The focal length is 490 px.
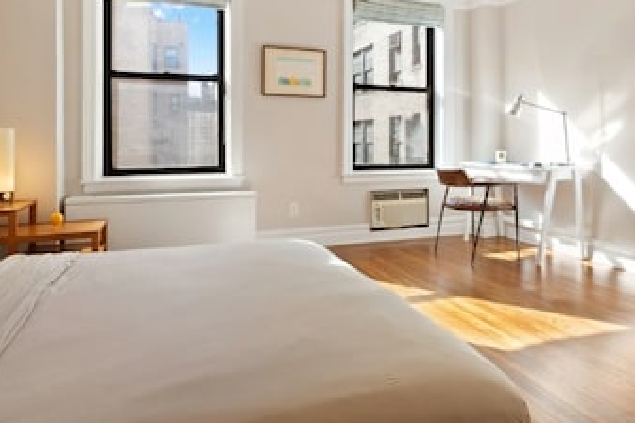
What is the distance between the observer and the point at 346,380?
113 cm

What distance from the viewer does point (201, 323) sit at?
1.45 m

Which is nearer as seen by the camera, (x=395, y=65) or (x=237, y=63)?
(x=237, y=63)

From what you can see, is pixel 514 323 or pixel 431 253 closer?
pixel 514 323

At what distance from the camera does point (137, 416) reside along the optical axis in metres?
1.00

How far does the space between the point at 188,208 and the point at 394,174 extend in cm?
199

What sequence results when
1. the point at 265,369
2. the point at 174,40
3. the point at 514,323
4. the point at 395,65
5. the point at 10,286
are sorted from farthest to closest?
the point at 395,65
the point at 174,40
the point at 514,323
the point at 10,286
the point at 265,369

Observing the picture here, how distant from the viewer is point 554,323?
2678 mm

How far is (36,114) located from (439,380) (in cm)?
325

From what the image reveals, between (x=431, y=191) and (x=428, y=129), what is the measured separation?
63 cm

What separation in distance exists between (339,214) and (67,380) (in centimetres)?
357

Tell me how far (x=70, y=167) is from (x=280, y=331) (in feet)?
9.89

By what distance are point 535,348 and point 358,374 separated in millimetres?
1573

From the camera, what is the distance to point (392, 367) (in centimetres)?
119

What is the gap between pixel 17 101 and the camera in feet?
10.8

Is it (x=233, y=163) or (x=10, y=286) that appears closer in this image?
(x=10, y=286)

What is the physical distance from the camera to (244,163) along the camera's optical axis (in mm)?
4213

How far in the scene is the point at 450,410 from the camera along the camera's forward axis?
3.67ft

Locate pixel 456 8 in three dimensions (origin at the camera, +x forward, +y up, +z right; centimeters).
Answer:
(478, 207, 141)

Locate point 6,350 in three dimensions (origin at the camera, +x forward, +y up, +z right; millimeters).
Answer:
(1307, -341, -783)

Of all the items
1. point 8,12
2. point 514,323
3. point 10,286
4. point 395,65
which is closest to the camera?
point 10,286

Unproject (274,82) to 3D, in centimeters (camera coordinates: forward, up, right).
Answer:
(419, 114, -37)

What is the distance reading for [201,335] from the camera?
54.1 inches
